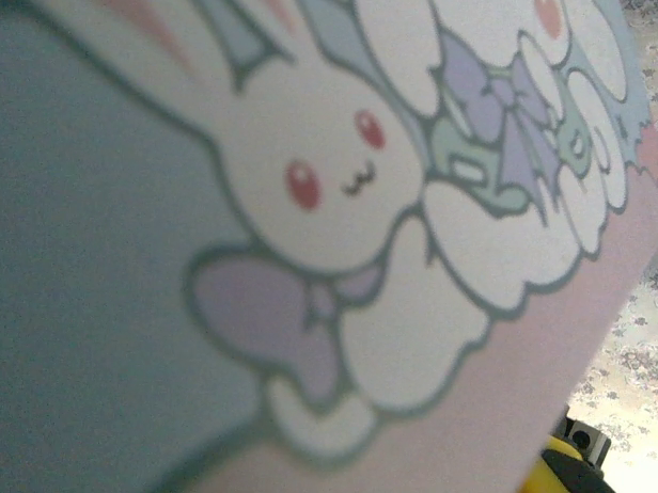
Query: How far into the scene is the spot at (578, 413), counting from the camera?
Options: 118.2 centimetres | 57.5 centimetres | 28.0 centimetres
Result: 57.5 centimetres
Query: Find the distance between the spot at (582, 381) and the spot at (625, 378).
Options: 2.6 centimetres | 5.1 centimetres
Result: 5.1 centimetres
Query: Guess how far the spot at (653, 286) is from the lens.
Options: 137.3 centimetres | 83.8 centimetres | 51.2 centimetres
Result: 51.2 centimetres
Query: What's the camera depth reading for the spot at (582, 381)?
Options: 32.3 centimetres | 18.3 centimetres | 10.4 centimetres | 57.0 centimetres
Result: 57.0 centimetres
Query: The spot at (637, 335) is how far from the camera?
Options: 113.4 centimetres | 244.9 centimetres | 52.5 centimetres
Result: 52.5 centimetres
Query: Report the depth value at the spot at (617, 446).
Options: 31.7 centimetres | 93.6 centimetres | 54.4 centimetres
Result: 54.4 centimetres
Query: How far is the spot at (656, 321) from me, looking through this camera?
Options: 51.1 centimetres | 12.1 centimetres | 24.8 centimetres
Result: 51.1 centimetres
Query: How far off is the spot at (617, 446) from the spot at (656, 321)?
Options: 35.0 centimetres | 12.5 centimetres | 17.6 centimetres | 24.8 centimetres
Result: 17.6 centimetres
